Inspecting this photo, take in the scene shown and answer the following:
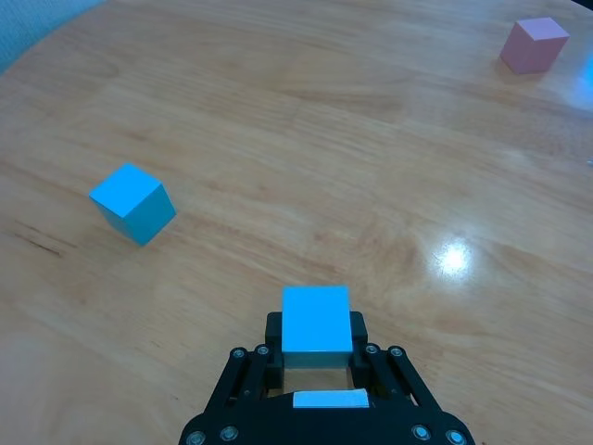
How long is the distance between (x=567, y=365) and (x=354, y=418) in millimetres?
142

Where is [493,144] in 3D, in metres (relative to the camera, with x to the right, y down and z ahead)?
(0.146, -0.060, 0.262)

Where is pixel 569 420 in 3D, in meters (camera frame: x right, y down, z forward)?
(0.125, 0.088, 0.163)

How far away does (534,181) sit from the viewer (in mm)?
242

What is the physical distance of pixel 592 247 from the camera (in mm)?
212

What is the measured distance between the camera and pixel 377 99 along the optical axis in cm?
29.3

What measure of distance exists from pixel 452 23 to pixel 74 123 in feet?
1.173

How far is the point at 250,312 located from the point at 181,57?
0.257 meters

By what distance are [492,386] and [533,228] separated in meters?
0.103

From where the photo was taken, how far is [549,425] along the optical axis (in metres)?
0.162

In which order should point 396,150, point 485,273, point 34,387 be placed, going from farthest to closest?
point 396,150, point 485,273, point 34,387

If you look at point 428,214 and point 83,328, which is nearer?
point 83,328

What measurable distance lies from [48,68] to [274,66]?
0.680ft

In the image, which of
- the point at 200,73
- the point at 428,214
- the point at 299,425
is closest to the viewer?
the point at 299,425

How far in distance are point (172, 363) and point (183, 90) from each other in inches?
8.81

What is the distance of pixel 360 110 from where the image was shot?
0.285 m

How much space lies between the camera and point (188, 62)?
0.328 metres

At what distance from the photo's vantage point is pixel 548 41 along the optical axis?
0.284m

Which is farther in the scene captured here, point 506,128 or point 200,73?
point 200,73

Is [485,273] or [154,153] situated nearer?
[485,273]

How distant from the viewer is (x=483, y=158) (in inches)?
10.03

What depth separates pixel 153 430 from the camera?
16.4 centimetres

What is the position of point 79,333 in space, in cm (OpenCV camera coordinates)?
(-11.3, 5.6, 19.0)
